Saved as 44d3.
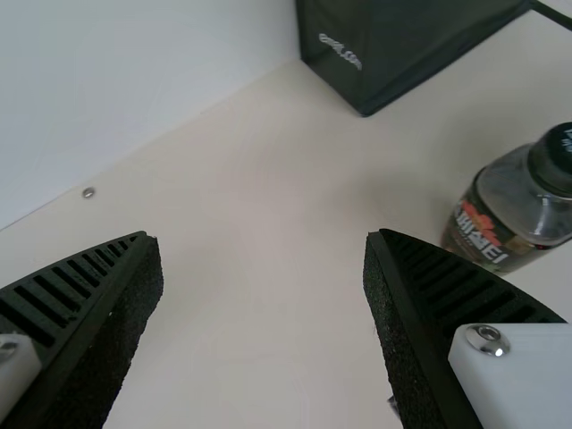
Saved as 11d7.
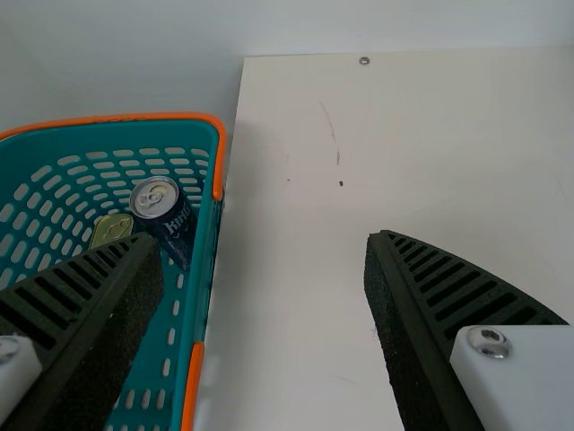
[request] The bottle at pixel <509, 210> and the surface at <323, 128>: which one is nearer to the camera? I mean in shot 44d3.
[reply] The bottle at pixel <509, 210>.
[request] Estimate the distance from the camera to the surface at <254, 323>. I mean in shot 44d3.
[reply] 0.326 m.
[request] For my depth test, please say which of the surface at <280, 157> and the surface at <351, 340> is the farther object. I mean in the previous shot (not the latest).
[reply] The surface at <280, 157>.
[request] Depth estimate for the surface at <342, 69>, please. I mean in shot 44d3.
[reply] 0.392 m.
